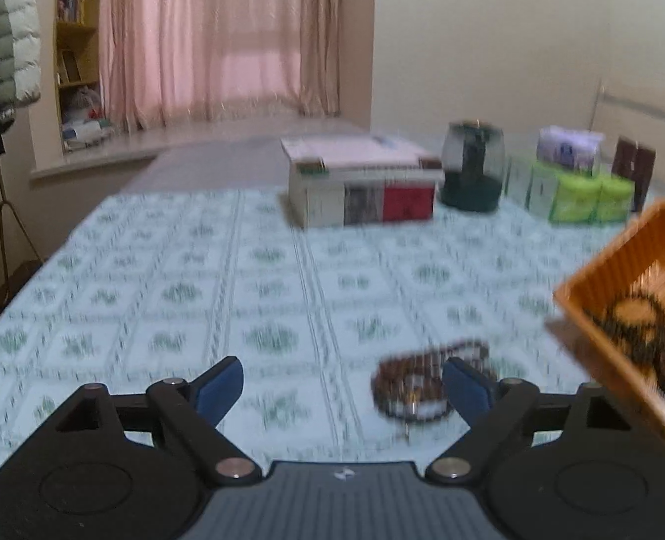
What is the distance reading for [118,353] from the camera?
295 mm

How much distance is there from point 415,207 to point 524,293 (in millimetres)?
236

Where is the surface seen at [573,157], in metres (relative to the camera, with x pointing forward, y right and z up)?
(0.598, 0.476, 0.225)

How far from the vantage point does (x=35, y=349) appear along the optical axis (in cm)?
27.8

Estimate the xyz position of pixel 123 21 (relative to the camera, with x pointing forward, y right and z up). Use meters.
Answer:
(1.432, -1.150, 1.352)

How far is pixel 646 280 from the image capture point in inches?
12.38

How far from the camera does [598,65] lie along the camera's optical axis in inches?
50.27

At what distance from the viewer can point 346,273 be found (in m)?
0.433

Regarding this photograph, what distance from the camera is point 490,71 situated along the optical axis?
1269mm

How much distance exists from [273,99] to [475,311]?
185.5 centimetres

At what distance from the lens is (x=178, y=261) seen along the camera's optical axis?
17.60 inches

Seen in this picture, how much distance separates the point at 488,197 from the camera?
602mm

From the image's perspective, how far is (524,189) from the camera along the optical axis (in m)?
0.643

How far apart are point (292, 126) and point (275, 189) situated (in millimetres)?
901

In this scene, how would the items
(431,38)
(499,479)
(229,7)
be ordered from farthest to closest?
(229,7), (431,38), (499,479)

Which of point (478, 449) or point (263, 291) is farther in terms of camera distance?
point (263, 291)

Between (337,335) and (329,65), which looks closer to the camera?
(337,335)

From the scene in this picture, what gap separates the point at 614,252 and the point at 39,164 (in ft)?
5.937

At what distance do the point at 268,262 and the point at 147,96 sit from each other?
1793mm

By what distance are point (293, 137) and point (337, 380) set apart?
43.56 inches

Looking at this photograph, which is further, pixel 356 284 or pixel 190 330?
pixel 356 284

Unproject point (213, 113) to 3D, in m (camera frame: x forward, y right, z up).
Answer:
(1.818, -0.653, 0.852)

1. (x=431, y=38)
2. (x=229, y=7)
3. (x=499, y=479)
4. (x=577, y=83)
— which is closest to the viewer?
(x=499, y=479)
